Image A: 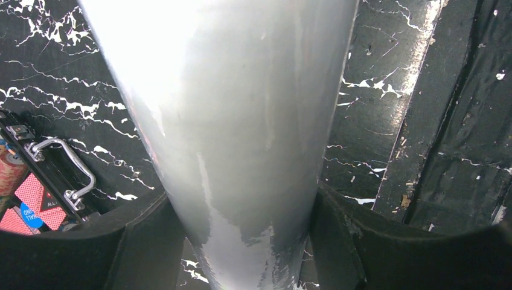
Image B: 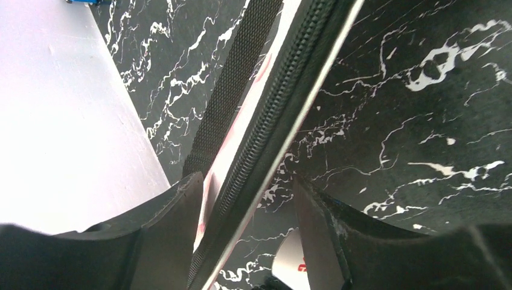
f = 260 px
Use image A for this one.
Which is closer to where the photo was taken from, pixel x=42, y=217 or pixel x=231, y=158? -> pixel x=231, y=158
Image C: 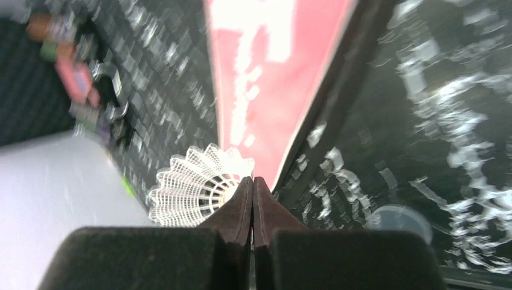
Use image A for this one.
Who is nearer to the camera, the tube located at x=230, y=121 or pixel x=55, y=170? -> the tube located at x=230, y=121
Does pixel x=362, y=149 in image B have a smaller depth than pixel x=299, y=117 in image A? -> no
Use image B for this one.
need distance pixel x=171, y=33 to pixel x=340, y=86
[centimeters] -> 31.4 centimeters
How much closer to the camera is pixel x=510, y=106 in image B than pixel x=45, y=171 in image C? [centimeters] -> 54.3 centimeters
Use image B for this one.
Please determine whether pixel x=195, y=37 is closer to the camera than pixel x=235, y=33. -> no
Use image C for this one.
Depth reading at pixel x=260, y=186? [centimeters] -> 12.3 centimeters
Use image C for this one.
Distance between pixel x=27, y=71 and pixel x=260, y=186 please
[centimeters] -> 77.0 centimeters
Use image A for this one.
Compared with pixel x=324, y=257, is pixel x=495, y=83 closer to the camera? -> no
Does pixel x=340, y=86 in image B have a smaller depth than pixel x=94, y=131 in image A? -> yes
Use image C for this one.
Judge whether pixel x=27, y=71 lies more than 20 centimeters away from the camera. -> yes
